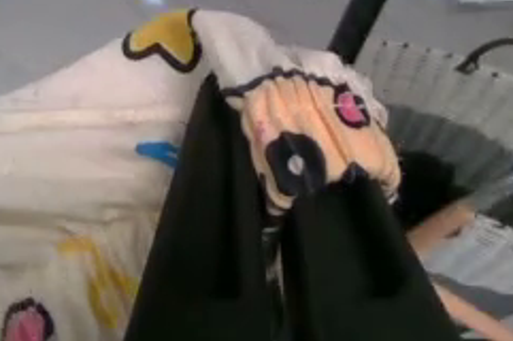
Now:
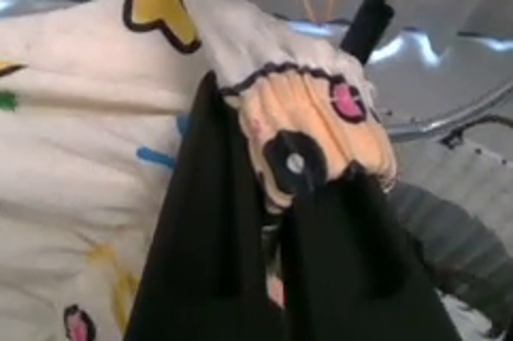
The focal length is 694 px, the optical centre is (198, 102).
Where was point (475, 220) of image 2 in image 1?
[494, 142]
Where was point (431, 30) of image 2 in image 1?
out of view
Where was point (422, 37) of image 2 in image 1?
out of view
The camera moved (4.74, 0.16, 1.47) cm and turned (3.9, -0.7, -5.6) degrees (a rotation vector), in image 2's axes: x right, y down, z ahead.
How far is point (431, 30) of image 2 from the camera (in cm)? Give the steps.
Match in image 1: out of view, so can't triangulate
Estimated depth ≈ 187.7 cm
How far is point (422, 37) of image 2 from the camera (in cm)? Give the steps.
Match in image 1: out of view, so can't triangulate
Estimated depth ≈ 191.1 cm
